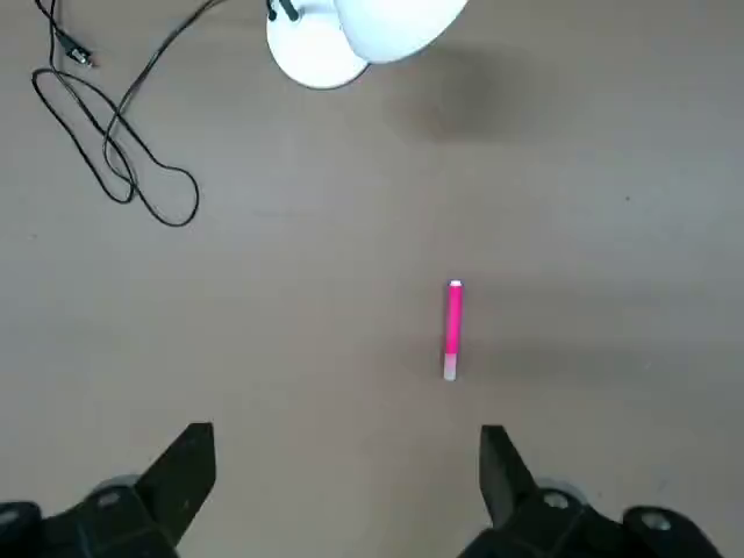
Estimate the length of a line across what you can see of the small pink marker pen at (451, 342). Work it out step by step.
Actual size ≈ 13.3 cm
Edge pixels: (449, 380), (456, 281)
Apparent size = sqrt((456 - 449)^2 + (380 - 281)^2) = 99 px
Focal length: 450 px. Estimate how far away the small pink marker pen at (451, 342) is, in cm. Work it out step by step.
Depth = focal length * actual size / apparent size = 450 * 13.3 / 99 = 60.5 cm
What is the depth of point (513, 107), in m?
0.570
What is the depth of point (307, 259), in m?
0.598
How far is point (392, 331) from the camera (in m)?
0.604
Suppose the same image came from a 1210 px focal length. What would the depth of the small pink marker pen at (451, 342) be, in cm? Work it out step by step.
Depth = focal length * actual size / apparent size = 1210 * 13.3 / 99 = 162.6 cm
